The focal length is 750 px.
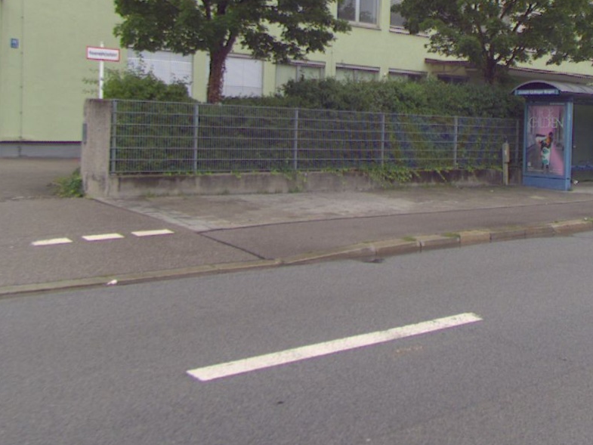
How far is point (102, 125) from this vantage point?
500 inches

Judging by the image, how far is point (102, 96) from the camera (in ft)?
41.4

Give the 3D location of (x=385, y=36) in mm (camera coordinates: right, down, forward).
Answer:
(3601, -7182, 29490)

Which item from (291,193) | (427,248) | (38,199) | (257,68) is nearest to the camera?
(427,248)

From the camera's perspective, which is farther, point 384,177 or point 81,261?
point 384,177

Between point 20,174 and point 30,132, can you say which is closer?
point 20,174

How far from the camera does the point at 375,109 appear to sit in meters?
16.7

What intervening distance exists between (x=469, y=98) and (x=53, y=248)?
40.9ft

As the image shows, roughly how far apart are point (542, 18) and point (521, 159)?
372cm

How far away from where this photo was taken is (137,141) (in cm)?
1349

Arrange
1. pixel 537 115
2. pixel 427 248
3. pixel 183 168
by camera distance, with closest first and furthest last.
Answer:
pixel 427 248
pixel 183 168
pixel 537 115

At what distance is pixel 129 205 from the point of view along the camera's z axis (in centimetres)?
1223

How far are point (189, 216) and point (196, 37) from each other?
430 centimetres

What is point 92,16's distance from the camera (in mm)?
22384

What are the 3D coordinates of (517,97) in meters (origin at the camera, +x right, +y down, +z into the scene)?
(6.05, -3.27, 20.00)

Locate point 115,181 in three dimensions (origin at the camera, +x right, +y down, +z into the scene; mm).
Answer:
(-3097, -683, 13024)

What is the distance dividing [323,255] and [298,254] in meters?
0.35

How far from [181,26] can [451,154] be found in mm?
7661

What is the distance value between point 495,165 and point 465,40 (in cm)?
323

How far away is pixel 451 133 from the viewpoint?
18.6 metres

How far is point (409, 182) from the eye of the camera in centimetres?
1731

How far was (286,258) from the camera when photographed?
944 centimetres

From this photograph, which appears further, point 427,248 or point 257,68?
point 257,68
